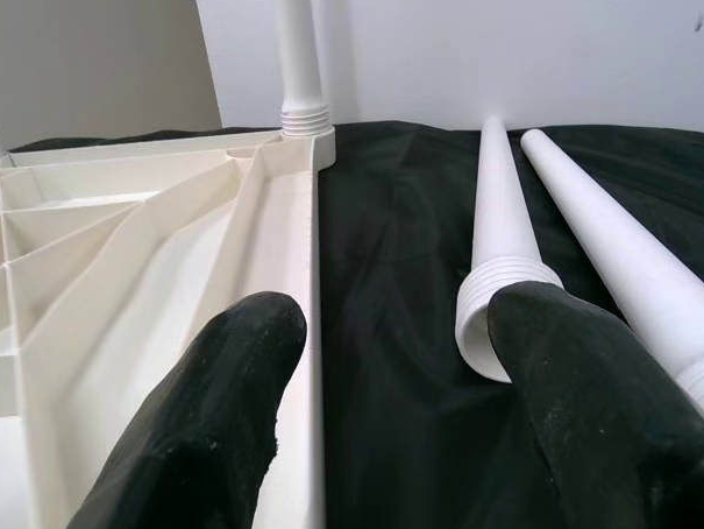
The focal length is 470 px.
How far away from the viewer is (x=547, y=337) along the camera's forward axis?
7.7 centimetres

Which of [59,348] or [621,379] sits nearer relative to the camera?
[621,379]

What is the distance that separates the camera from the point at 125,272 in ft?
0.862

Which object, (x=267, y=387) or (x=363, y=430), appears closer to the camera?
(x=267, y=387)

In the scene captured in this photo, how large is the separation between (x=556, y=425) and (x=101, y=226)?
28.0cm

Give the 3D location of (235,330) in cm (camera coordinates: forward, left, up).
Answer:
(7.8, 1.9, -1.1)

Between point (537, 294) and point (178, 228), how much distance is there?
286mm

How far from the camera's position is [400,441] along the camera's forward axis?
165mm

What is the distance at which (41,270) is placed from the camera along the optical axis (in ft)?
0.855

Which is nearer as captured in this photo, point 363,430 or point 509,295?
point 509,295

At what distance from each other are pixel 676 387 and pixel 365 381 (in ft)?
0.445

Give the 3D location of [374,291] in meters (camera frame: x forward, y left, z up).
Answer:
(0.245, -0.011, -0.014)

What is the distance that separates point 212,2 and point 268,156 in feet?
0.851

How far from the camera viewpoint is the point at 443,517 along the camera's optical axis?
0.140 m

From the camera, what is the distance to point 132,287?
10.23 inches

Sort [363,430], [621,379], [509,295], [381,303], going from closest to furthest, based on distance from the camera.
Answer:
[621,379], [509,295], [363,430], [381,303]

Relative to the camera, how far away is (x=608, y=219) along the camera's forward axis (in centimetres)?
23.8

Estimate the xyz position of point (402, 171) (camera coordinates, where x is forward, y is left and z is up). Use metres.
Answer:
(0.408, -0.043, 0.080)

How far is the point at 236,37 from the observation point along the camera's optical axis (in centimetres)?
52.7

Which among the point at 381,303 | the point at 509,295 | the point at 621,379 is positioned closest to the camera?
the point at 621,379

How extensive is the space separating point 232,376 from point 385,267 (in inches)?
7.95

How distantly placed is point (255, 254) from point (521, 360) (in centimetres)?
21.0

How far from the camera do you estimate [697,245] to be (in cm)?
25.8
